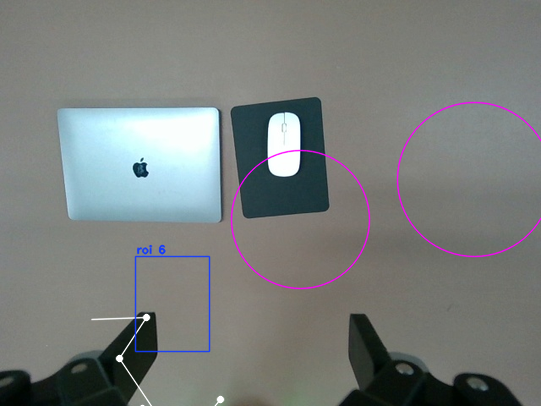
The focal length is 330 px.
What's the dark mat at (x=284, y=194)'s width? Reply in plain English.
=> 16.4 centimetres, roughly.
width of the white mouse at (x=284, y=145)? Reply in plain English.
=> Maybe 5.9 centimetres.
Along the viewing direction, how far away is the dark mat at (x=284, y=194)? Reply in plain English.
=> Estimated at 62.0 centimetres.
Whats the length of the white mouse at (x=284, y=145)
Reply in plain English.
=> Best guess, 11.4 centimetres.
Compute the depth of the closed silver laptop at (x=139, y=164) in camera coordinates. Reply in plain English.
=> 61.2 centimetres, roughly.
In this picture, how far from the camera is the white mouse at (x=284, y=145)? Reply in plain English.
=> The white mouse at (x=284, y=145) sits about 58.3 centimetres away.
